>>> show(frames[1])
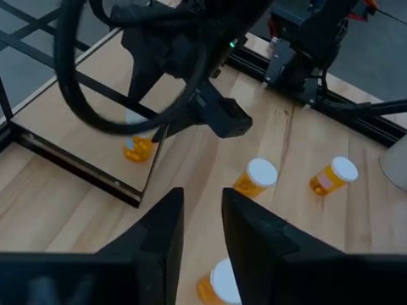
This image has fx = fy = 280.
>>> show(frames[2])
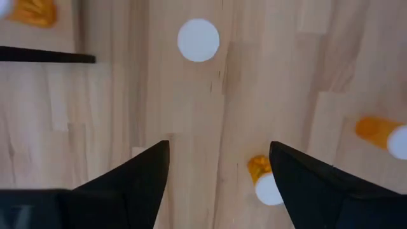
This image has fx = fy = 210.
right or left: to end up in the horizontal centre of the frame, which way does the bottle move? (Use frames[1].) left
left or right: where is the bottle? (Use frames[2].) left
